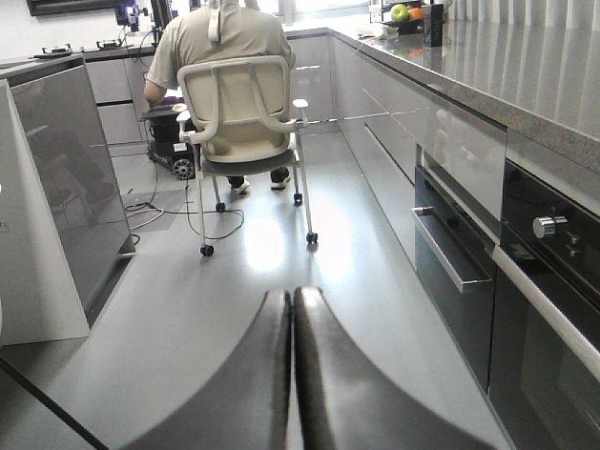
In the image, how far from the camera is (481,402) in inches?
50.10

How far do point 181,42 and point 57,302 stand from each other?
42.67 inches

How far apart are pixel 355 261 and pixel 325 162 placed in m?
1.37

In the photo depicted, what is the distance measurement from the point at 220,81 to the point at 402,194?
0.84 m

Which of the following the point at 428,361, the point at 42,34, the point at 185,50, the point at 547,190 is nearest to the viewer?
the point at 547,190

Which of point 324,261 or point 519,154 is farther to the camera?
point 324,261

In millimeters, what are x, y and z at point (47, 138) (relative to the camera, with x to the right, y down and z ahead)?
(-833, -285, 1538)

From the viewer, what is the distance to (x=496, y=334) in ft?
3.49

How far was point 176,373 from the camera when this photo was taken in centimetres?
149.6

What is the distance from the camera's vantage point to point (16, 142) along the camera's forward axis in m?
1.40

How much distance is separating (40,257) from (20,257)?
0.07 metres

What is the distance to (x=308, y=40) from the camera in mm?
3583

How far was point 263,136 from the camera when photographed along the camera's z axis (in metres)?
1.98

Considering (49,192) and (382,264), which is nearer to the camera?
(49,192)

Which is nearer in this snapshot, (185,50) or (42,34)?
(185,50)

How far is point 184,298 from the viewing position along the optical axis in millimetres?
1874

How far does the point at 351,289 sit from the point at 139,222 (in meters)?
1.38

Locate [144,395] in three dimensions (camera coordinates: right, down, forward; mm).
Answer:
(-463, 506, 1427)

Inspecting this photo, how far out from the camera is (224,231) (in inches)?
94.48

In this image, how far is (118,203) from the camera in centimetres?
214.1

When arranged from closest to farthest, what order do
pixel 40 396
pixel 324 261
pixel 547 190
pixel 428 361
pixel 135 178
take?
pixel 547 190
pixel 40 396
pixel 428 361
pixel 324 261
pixel 135 178

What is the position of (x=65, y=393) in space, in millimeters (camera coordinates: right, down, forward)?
(-720, 516, 1467)

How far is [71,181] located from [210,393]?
1.82m
